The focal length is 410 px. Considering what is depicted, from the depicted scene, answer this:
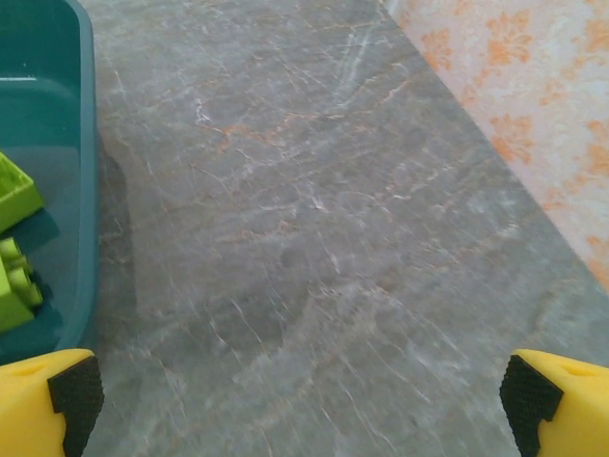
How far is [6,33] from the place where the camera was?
23.1 centimetres

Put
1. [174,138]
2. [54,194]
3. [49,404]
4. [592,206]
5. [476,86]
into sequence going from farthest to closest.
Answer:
[476,86] > [592,206] > [174,138] > [54,194] > [49,404]

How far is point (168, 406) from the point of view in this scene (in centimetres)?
17.9

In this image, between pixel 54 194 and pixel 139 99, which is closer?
pixel 54 194

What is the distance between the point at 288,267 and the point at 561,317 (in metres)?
0.172

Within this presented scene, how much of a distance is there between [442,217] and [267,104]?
0.490 ft

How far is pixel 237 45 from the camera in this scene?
13.06 inches

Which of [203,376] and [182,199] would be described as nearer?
[203,376]

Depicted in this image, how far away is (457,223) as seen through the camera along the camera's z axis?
0.902ft

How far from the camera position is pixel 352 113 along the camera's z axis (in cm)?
31.5

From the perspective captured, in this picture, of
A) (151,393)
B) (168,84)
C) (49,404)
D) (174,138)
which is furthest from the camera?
(168,84)

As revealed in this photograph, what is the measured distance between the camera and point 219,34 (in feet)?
1.096

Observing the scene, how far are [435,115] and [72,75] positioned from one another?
0.269 metres

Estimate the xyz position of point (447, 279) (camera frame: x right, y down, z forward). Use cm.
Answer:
(8.7, 3.1, 24.7)

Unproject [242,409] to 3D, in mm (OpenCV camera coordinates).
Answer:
(-28, 82, 185)

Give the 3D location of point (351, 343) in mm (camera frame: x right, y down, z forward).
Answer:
(25, 59, 213)

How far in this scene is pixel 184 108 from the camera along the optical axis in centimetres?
27.9

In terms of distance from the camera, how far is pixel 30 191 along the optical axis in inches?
7.75

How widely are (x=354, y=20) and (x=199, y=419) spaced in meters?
0.373

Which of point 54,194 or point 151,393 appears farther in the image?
point 54,194

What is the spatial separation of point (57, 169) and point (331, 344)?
18.0cm

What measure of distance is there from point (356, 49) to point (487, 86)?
0.464ft

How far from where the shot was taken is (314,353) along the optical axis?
0.205 metres
